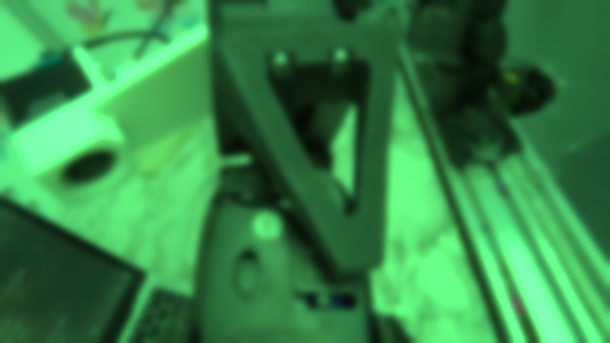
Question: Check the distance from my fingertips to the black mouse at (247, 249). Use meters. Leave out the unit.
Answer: 0.030

